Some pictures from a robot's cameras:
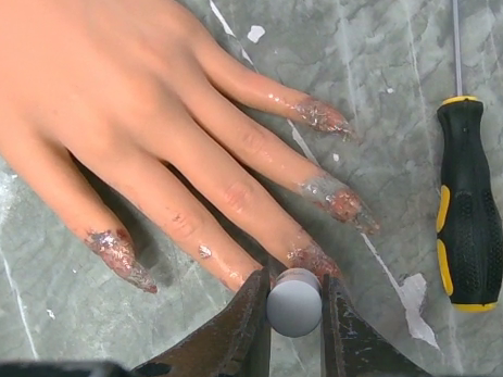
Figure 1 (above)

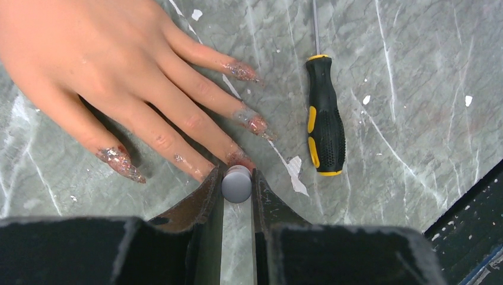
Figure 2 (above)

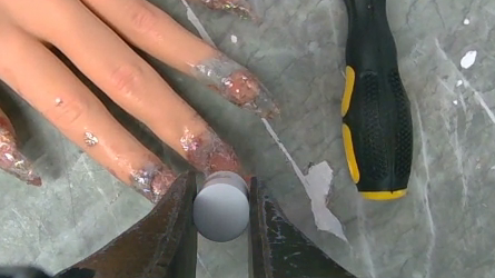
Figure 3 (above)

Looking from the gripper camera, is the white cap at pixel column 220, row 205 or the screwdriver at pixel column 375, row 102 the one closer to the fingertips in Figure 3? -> white cap
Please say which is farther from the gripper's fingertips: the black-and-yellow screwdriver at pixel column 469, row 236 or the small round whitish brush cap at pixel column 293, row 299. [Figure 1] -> black-and-yellow screwdriver
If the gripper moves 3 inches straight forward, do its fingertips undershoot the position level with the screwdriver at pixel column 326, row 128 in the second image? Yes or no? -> No.
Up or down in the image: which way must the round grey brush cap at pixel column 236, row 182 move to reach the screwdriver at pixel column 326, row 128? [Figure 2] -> up
